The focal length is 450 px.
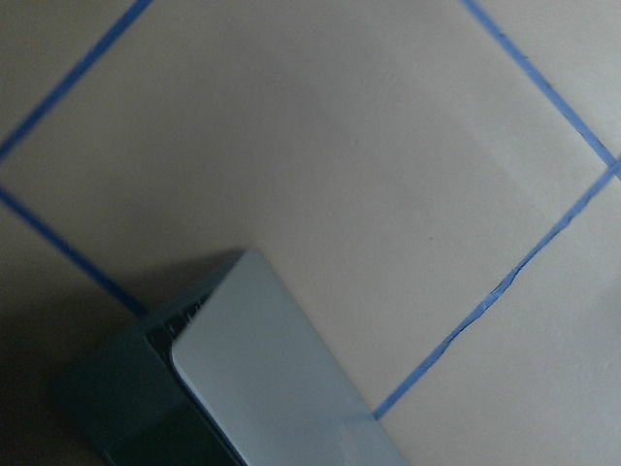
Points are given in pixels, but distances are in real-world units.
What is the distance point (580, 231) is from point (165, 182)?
1.278 feet

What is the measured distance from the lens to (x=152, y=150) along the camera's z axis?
39.2 centimetres

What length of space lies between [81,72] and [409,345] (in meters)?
0.377

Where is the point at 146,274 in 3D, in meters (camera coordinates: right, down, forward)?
(-0.146, 0.034, 0.400)

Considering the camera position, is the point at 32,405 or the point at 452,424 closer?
the point at 32,405

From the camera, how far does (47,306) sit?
39.3 cm

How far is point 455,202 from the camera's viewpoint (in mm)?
418

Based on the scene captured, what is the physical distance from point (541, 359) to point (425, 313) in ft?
0.420

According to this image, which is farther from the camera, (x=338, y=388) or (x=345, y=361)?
(x=345, y=361)

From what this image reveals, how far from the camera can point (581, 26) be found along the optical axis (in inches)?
16.27

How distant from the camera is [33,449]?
1.320ft

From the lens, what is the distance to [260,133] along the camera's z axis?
1.308 ft

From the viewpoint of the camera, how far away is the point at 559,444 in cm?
45.0

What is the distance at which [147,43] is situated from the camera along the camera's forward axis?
384 mm

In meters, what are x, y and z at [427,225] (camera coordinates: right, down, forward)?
(0.108, -0.009, 0.418)

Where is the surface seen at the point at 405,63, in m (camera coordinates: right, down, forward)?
(0.084, -0.154, 0.404)

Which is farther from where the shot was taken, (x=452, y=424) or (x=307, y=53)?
(x=452, y=424)

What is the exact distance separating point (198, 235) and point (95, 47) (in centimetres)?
17.9

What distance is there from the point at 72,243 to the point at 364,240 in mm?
257

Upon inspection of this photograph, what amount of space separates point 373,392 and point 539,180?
254 mm

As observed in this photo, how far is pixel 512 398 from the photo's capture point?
0.440m
